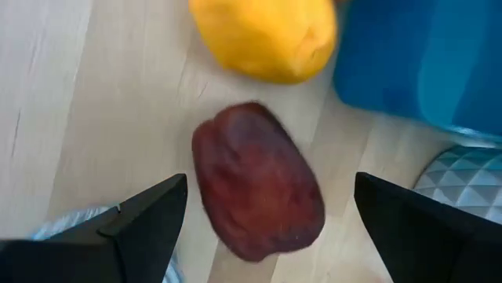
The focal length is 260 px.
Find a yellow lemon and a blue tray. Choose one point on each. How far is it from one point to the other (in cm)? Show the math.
Yellow lemon: at (267, 35), depth ≈ 10.3 cm
Blue tray: at (423, 54), depth ≈ 11.0 cm
Difference in the image plane ≈ 6.9 cm
Depth difference = 11.0 - 10.3 = 0.7 cm
Distance = √(difference in the image plane² + depth difference²) = √(6.9² + 0.7²) = 6.9 cm
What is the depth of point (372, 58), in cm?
14.0
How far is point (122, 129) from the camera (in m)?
0.13
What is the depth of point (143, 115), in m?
0.13
